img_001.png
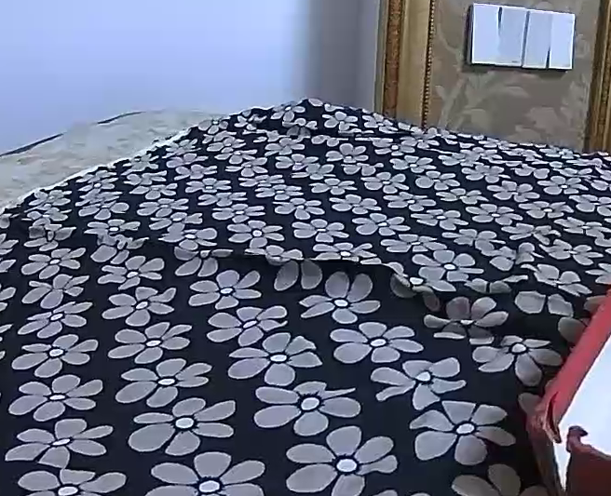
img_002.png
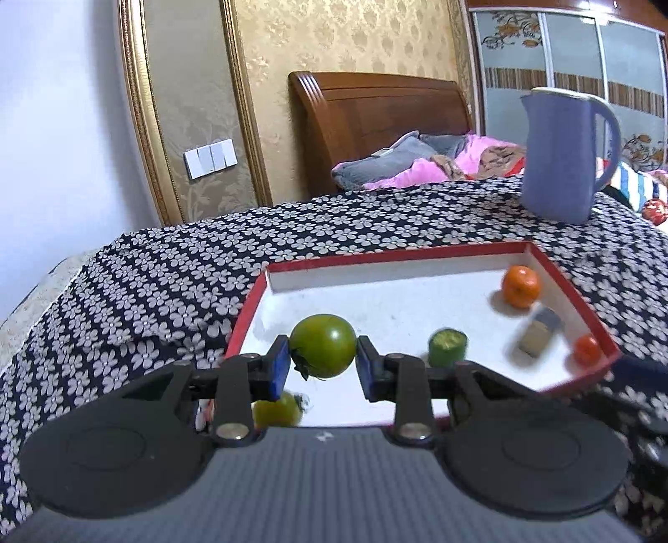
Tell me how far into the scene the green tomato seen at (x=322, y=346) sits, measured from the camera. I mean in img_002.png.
13.5 cm
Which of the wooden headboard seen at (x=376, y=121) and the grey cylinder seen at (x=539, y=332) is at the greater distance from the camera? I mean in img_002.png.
The wooden headboard
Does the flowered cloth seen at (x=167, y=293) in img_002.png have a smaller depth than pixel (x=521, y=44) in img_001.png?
Yes
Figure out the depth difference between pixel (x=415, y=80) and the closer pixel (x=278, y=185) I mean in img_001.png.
41.2 cm
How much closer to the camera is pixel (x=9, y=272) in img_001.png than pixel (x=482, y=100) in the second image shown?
229.4 cm
